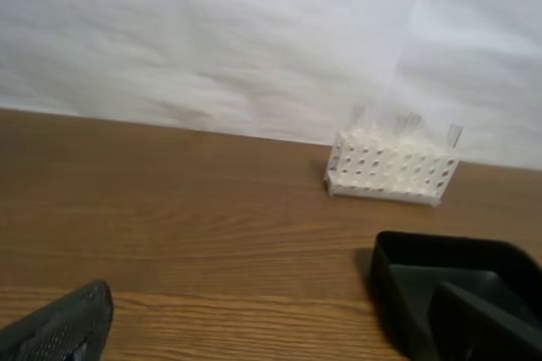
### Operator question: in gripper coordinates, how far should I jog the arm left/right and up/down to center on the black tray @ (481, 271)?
246 mm right and 191 mm down

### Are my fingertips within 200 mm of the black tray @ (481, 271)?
no

